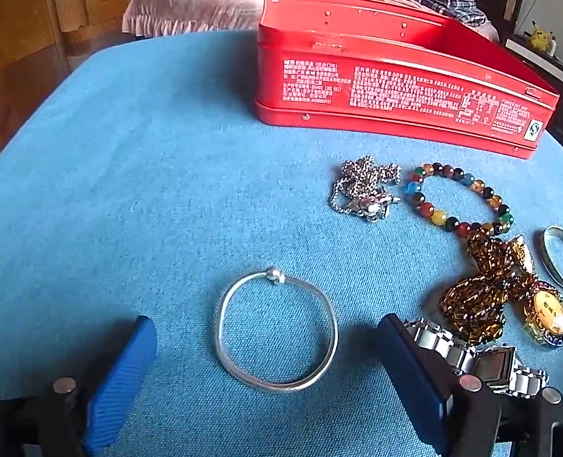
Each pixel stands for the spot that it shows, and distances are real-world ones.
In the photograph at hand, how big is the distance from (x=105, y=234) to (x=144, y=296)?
0.045 m

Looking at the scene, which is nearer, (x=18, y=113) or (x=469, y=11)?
(x=469, y=11)

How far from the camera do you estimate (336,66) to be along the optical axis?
0.175 m

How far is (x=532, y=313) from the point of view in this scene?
11.4 cm

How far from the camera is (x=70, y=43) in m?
2.268

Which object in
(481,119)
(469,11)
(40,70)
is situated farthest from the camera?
(40,70)

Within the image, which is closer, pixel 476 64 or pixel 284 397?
pixel 284 397

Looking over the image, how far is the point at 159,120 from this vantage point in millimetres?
213

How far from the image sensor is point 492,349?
9.9 centimetres

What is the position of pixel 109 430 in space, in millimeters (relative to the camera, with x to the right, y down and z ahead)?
(-44, 53, 62)

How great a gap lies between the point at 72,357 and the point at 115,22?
3411 mm

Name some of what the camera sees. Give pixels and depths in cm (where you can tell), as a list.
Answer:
- open red tin (397, 86): 18.3 cm
- coloured bead bracelet (454, 200)
- blue cloth table (111, 190): 16.3 cm
- steel watch (490, 367): 9.3 cm
- silver chain (363, 190)
- thin silver bangle (277, 336)

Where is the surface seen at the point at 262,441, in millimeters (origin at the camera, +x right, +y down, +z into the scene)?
(-6, 71, 89)

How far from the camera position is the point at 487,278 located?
123 mm

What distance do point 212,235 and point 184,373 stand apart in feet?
0.213

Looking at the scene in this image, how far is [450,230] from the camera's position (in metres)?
0.153

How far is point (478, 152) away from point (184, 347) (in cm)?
23.9

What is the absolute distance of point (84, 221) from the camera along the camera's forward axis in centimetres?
14.7
